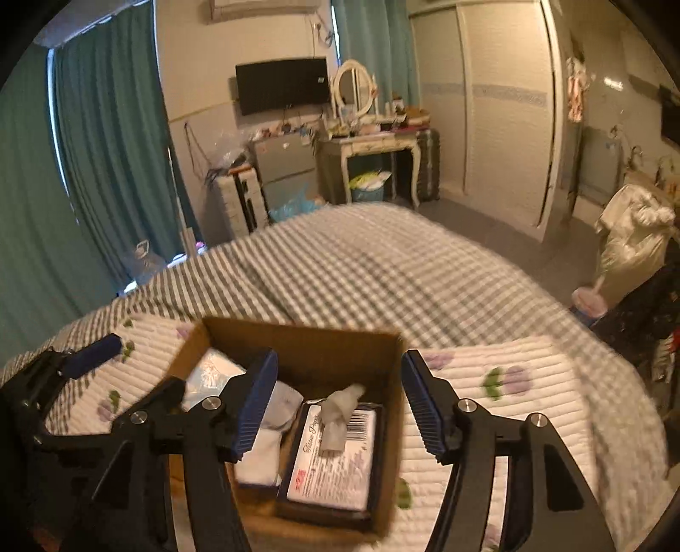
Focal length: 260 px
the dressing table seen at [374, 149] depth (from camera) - 5.7 feet
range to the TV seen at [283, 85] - 4.8 feet
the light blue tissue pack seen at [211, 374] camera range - 0.7 feet
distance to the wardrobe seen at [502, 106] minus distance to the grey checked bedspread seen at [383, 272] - 3.0 feet
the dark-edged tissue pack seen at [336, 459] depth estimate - 0.6 feet
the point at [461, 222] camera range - 6.1 feet
